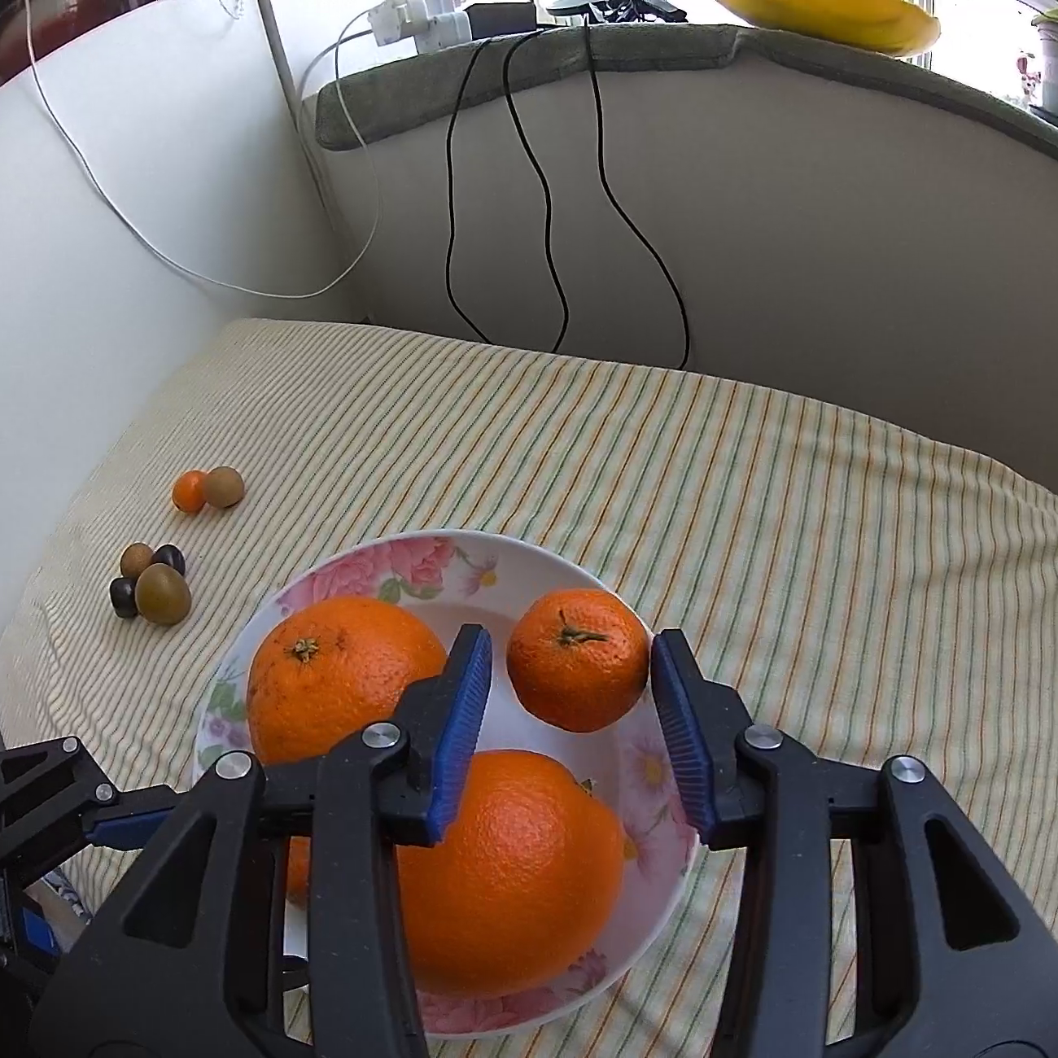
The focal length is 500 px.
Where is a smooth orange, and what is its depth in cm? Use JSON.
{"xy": [579, 652], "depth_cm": 10.5}
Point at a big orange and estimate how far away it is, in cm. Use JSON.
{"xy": [334, 670], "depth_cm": 12.1}
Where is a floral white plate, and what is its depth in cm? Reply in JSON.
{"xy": [448, 574], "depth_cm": 18.0}
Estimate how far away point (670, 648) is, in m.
0.104
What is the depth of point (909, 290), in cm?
28.0
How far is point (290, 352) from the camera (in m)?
0.340
